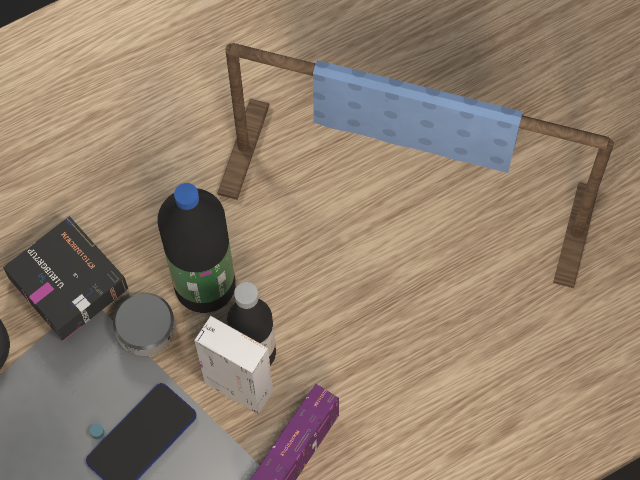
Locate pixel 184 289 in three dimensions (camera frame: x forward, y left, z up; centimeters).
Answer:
(224.3, 18.6, -6.8)

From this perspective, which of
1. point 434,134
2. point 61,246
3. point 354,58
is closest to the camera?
point 434,134

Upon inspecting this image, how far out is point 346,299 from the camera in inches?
91.29

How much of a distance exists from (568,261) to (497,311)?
0.125 m

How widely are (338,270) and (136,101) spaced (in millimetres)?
407

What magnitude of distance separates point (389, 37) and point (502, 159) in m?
0.398

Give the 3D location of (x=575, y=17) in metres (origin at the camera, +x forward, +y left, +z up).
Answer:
(2.493, -0.390, 0.339)

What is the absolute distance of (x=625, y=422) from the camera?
2244 mm

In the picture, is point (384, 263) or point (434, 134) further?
point (384, 263)

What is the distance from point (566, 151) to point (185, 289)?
60.5 cm

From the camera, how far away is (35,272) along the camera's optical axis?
2.287m

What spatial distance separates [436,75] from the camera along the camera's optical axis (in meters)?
2.457

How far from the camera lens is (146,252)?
7.710 ft

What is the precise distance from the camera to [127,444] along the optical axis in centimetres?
222.8

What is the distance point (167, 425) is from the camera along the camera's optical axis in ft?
7.344

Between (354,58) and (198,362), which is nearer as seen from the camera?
(198,362)

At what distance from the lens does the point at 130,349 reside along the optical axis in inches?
89.21
